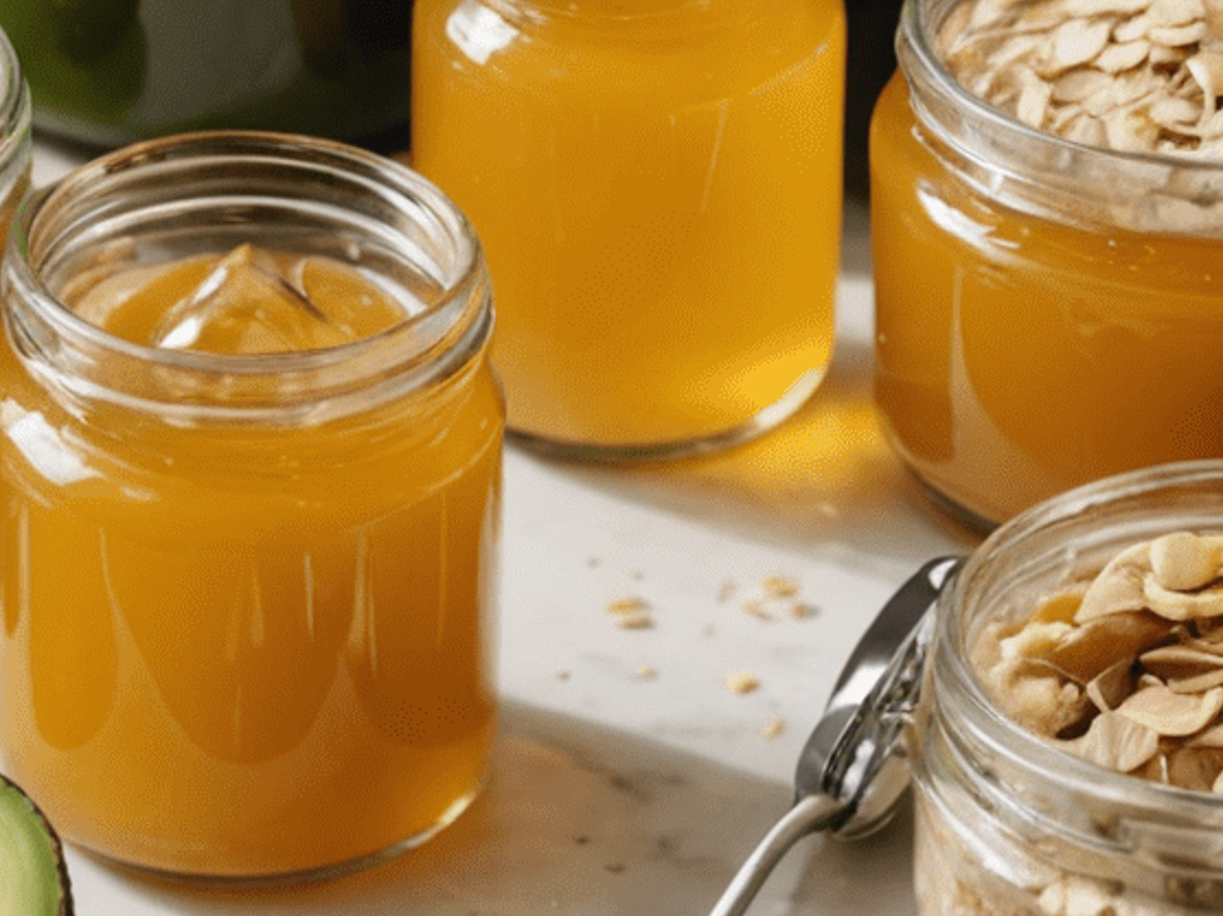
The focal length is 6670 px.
Question: Check: pixel 323,358 nearer than 600mm to camera?
Answer: Nope

Question: Depth reading at the glass jar of honey at 237,507, in millimeters? A rough figure will do. Answer in a sentence.
Answer: The glass jar of honey at 237,507 appears at a camera distance of 941mm.

Question: From the camera's point of view, is pixel 1136,218 more than 1600mm away?
Answer: Nope

Question: Can you tell how far pixel 538,739 is from the camera, in millimeters? A rough figure will do. Answer in a sentence.
Answer: Pixel 538,739 appears at a camera distance of 990mm.

Question: How far off is pixel 323,358 from the glass jar of honey at 237,507, in millimeters? A rough figure will do. Answer in a sentence.
Answer: The segment joining the glass jar of honey at 237,507 and pixel 323,358 has a length of 25mm.

Question: At what distance from the camera does pixel 656,408 appear, in millimeters? A rough figure will do. Answer in a sentence.
Answer: Relative to the camera, pixel 656,408 sits at a depth of 1041mm.

